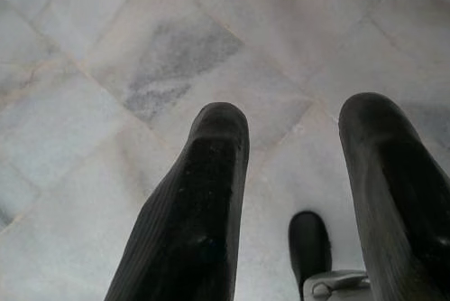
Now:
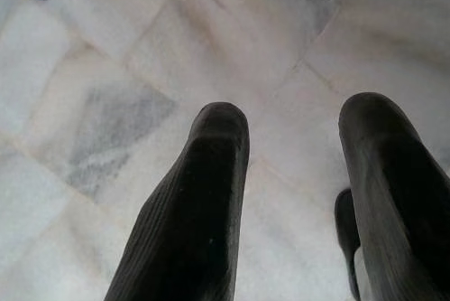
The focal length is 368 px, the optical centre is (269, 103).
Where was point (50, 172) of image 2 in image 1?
[109, 94]
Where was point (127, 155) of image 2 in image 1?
[188, 85]
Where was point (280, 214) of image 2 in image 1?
[332, 157]
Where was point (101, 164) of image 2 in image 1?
[161, 91]
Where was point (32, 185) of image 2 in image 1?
[88, 105]
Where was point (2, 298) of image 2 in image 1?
[41, 212]
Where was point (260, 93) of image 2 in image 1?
[324, 42]
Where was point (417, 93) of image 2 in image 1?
out of view
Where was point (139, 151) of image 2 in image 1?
[200, 83]
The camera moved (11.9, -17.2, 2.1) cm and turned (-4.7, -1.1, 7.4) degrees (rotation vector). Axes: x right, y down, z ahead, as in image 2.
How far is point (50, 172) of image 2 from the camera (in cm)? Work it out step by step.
Match in image 1: (109, 94)
Lens distortion: small
With the camera's turn undone = (109, 94) rotated by (4.7, 1.1, -7.4) degrees = (115, 84)
Shift in y = 84 - 172 = -88 px
Pixels from centre = 84 - 103 = -19 px
Depth = (focal length × move down - pixels from centre × move ahead) / shift = (368 × (-17.2) - (-19) × 2.1) / (-88) = (-6329.6 - (-39.9)) / (-88) = -6289.7 / (-88) = 71.5 cm
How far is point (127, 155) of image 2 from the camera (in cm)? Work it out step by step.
Match in image 1: (188, 85)
Lens distortion: small
With the camera's turn undone = (188, 85) rotated by (4.7, 1.1, -7.4) degrees = (191, 65)
Shift in y = 65 - 155 = -90 px
Pixels from centre = 65 - 103 = -38 px
Depth = (focal length × move down - pixels from centre × move ahead) / shift = (368 × (-17.2) - (-38) × 2.1) / (-90) = (-6329.6 - (-79.8)) / (-90) = -6249.8 / (-90) = 69.4 cm
